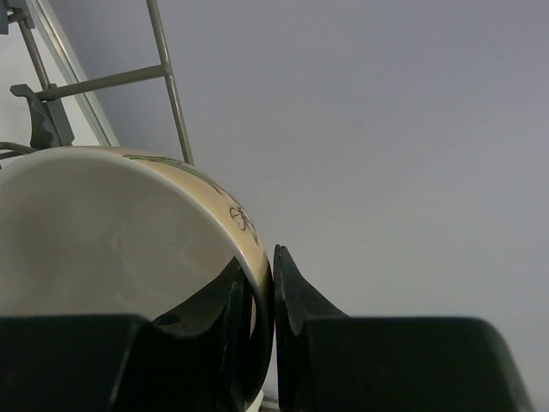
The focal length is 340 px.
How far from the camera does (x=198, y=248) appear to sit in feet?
0.51

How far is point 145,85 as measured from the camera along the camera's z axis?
326 mm

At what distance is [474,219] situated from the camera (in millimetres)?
315

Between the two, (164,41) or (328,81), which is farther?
(328,81)

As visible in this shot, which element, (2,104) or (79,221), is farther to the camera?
(2,104)

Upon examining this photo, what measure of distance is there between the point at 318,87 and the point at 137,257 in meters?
0.20

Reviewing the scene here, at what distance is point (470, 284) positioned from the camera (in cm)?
35.6

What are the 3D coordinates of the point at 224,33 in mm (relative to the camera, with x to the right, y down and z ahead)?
(-42, -144, 285)

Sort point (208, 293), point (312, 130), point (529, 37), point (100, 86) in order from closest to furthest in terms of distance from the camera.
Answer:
point (208, 293), point (100, 86), point (529, 37), point (312, 130)

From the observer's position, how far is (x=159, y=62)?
1.024 feet

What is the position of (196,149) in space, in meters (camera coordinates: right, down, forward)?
(-0.080, -0.058, 0.352)

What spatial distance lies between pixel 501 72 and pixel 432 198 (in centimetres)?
11.4

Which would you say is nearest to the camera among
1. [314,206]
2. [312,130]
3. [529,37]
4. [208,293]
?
[208,293]

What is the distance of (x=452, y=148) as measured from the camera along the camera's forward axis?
285 mm

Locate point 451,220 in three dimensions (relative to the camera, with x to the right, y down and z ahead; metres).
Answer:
(0.168, 0.014, 0.321)

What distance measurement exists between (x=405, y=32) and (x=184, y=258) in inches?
8.87

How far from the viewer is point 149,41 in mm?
304

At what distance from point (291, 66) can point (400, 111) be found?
0.10m

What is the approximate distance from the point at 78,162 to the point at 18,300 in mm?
73

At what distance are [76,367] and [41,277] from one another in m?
0.14

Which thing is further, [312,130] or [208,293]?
[312,130]

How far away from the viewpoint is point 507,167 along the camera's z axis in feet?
0.93

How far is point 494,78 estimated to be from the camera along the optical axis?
9.87 inches
